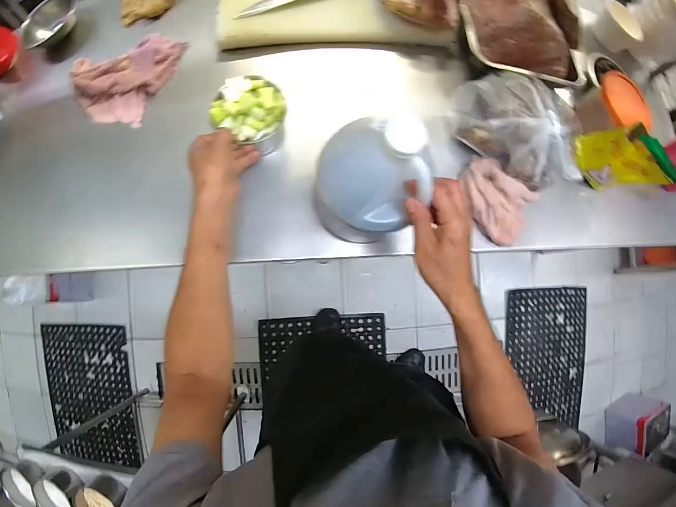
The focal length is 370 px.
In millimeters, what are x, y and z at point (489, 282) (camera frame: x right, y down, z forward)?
(633, 116, 1431)

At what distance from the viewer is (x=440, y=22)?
1.797 ft

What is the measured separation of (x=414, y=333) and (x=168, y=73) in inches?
48.69

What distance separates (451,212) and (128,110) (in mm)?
583

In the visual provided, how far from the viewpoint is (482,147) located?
0.572m

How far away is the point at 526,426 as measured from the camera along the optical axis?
0.385 metres

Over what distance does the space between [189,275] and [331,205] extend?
0.192m

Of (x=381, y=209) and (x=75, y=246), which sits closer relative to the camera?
(x=381, y=209)

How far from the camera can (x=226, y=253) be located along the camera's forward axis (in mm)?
457

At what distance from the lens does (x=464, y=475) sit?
0.806ft

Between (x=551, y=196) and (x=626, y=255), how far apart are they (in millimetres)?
1465

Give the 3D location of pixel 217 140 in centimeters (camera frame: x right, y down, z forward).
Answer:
(-16.5, -15.8, 46.9)

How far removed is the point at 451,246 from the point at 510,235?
0.281 m

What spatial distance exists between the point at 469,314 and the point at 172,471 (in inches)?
13.41

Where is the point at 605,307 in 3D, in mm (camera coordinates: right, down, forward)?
(1341, 253, 1442)

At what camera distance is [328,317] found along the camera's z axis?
1.306 m

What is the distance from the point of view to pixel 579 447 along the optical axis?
709mm

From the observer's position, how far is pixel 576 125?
57.4cm

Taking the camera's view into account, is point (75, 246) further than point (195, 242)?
Yes

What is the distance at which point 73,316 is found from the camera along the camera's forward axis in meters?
1.247
